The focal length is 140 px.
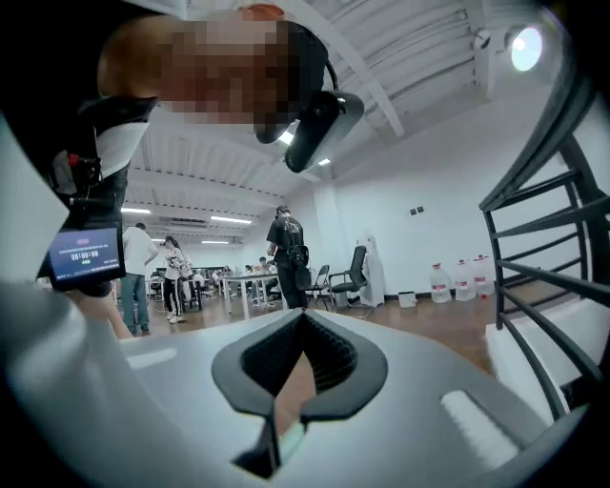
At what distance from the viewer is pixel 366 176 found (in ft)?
7.513

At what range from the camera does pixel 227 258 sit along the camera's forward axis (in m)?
4.466

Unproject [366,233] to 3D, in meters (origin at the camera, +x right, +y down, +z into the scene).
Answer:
(0.980, -0.083, 2.155)

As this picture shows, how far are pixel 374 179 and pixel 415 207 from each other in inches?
32.46

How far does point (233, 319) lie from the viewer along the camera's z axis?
6.572ft

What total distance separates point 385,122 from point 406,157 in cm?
69.9

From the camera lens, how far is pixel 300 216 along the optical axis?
3.444 meters

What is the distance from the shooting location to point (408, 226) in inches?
72.41

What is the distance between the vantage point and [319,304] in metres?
2.514

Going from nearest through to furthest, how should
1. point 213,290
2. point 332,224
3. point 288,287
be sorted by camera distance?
1. point 288,287
2. point 332,224
3. point 213,290

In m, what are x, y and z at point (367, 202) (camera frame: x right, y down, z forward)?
(1.083, -0.631, 2.304)

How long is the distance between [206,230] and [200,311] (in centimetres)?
264.1

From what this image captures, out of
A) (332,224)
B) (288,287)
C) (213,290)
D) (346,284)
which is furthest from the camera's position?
(213,290)

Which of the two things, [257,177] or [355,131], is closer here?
[355,131]

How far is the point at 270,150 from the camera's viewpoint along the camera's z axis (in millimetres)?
1992

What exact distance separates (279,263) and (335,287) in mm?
869

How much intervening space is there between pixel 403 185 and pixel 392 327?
1.946m

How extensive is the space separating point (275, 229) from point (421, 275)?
2094mm

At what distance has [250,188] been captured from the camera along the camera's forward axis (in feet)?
10.542

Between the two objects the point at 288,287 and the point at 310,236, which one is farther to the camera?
the point at 310,236

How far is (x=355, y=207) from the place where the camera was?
2.473 m

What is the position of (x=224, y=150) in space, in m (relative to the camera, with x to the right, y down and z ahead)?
(-1.332, -1.488, 1.984)

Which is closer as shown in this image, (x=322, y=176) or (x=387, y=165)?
(x=387, y=165)
